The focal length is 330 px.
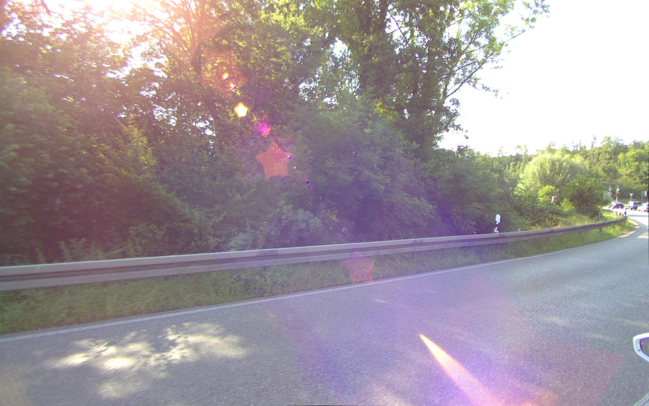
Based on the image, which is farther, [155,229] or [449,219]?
[449,219]

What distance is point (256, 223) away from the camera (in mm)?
8565

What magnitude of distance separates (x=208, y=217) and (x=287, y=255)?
2.94 m

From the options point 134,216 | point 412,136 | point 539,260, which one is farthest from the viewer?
point 412,136

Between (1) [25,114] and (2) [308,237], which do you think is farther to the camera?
(2) [308,237]

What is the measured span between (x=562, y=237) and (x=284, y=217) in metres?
12.3

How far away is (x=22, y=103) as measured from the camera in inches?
249

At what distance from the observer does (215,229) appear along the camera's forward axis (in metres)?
8.32

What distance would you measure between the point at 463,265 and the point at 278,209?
491 centimetres

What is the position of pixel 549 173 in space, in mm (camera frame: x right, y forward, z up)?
(35902, 53670, 5040)

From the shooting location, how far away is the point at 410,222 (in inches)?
454

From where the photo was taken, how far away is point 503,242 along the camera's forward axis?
447 inches

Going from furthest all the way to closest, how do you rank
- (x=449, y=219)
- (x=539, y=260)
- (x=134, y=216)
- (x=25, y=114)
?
(x=449, y=219)
(x=539, y=260)
(x=134, y=216)
(x=25, y=114)

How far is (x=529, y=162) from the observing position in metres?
56.2

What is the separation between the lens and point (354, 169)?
927cm

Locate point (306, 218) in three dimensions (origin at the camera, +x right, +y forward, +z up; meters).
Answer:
(-0.54, 8.67, -0.32)

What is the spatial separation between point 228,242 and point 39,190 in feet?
12.8

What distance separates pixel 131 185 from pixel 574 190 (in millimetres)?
31481

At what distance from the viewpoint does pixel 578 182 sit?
88.8ft

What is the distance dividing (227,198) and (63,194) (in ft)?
10.9

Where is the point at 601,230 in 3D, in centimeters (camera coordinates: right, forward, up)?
(1527, 1855, -134)

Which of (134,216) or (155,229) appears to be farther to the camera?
(134,216)

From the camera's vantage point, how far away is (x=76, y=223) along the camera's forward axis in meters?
7.59
